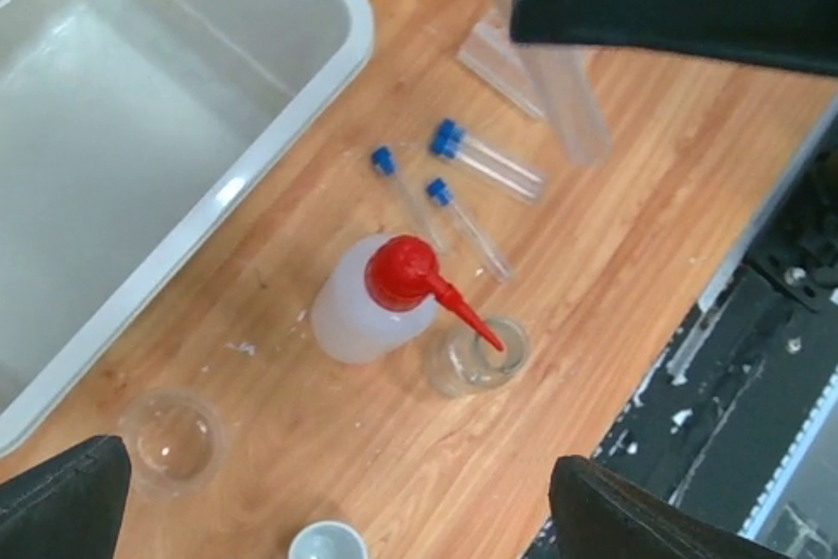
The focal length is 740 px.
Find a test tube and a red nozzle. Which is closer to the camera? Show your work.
Test tube: at (438, 188), depth ≈ 49.6 cm
Red nozzle: at (402, 269), depth ≈ 34.0 cm
Comparison: 34.0 < 49.6
Closer: red nozzle
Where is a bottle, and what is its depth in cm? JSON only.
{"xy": [371, 311], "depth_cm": 37.3}
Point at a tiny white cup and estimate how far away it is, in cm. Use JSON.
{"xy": [327, 547], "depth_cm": 43.5}
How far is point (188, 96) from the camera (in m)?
0.479
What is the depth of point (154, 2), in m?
0.459
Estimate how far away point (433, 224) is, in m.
0.501
